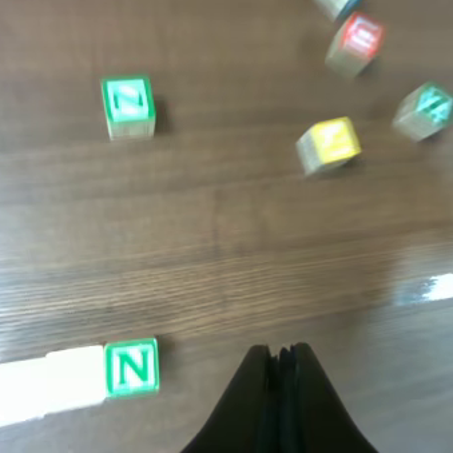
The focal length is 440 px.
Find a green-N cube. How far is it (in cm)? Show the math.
Position in the image: (128, 99)
Endpoints: (126, 77), (132, 137)
Apparent span = √((132 − 126)² + (137 − 77)²) = 60 px
Physical span ≈ 3.9 cm
Depth = focal length × physical span / apparent span = 440 × 3.9 / 60 = 28.6 cm
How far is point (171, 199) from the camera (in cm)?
30.4
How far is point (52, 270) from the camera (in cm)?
27.2
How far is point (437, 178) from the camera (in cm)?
37.7
